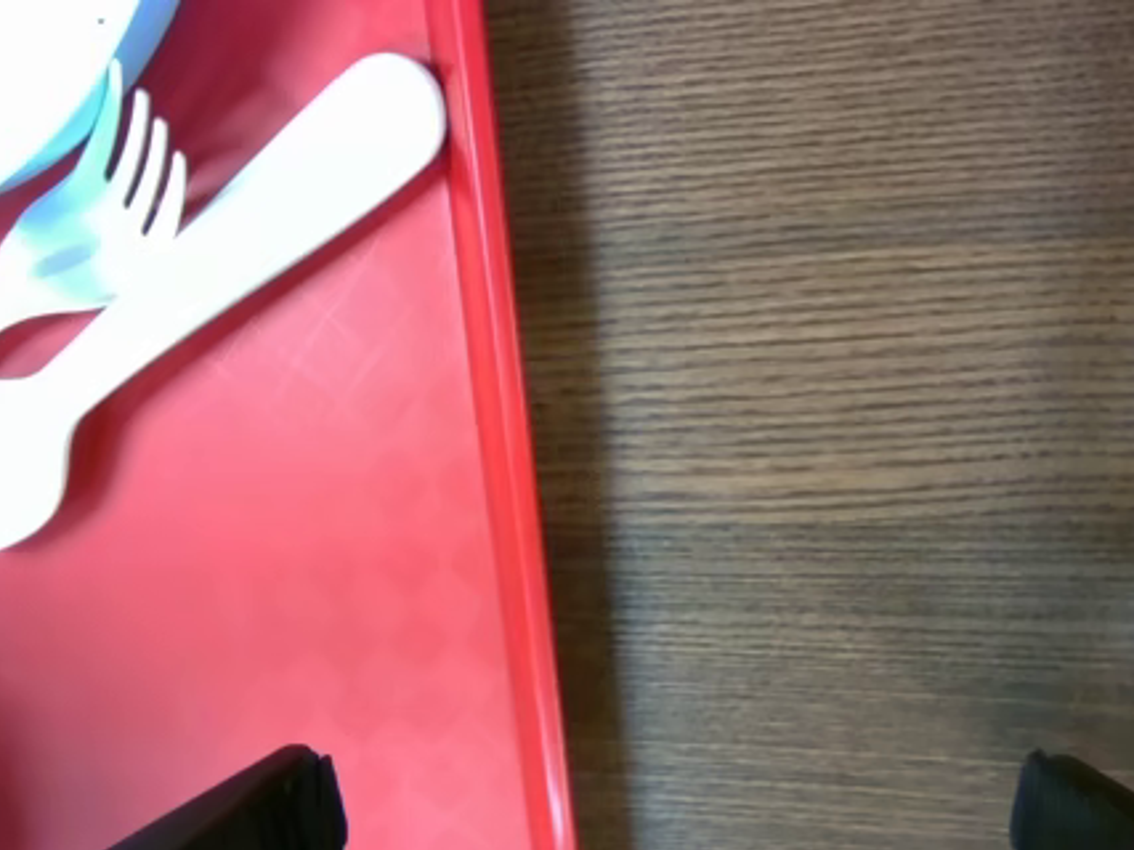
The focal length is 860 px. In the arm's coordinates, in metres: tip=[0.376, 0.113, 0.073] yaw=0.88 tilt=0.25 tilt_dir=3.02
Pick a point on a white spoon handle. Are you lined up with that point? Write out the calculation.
White spoon handle: pixel (357, 144)
Spot straight below the gripper: (734, 560)
Gap right in the image: about -0.069 m
Gap up in the image: about 0.079 m
Image right, in the arm's axes = (cos(yaw), sin(yaw)) = (cos(0.88), sin(0.88)) = (0.637, 0.771)
Image up, in the arm's axes = (-sin(yaw), cos(yaw)) = (-0.771, 0.637)
Move = gap right * image right + gap up * image up = -0.069 * (0.637, 0.771) + 0.079 * (-0.771, 0.637) = (-0.105, -0.003) m
Goal = tip + move = (0.376, 0.113) + (-0.105, -0.003) = (0.271, 0.110) m
Distance to move = sqrt((-0.105)^2 + (-0.003)^2) = 0.105 m
Lined up (within 0.02 m)? 0.105 >= 0.02, so no
